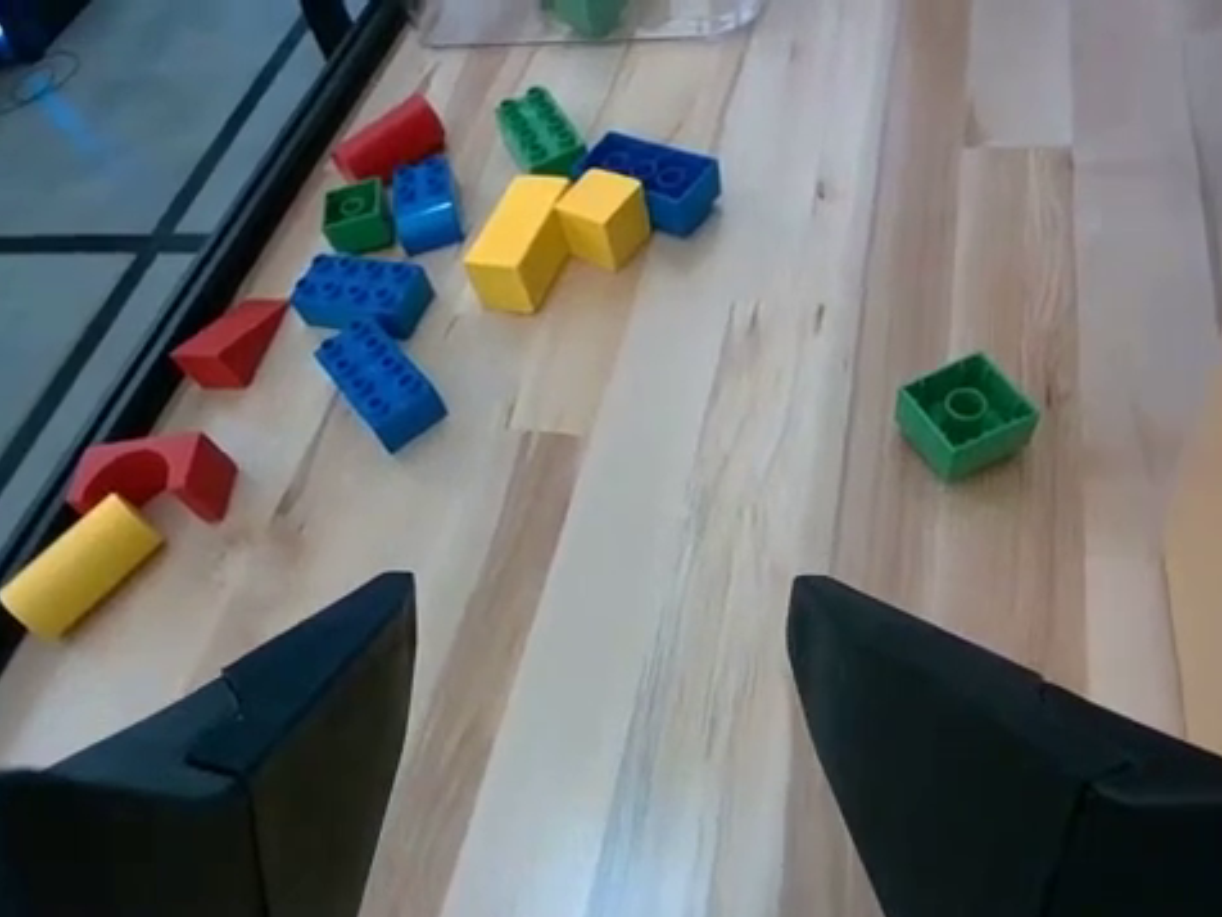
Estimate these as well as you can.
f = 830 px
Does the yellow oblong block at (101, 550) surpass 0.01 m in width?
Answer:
yes
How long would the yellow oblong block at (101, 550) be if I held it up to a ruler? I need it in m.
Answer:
0.061 m
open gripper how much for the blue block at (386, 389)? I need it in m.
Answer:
0.031 m
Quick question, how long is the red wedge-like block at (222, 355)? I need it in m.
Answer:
0.056 m
